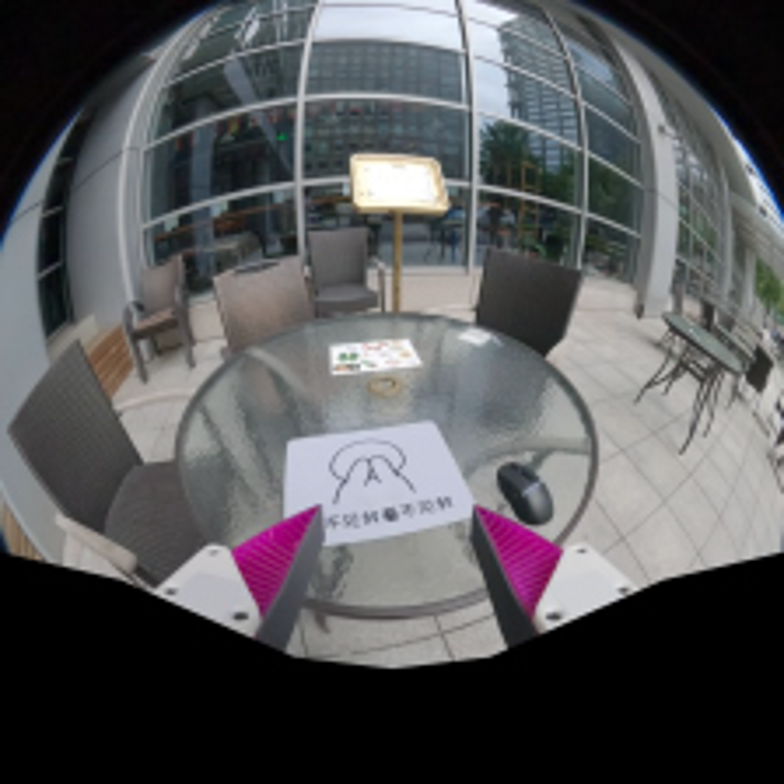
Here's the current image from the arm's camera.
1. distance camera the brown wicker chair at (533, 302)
1.284 m
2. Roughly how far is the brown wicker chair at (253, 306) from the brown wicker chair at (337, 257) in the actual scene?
1.390 m
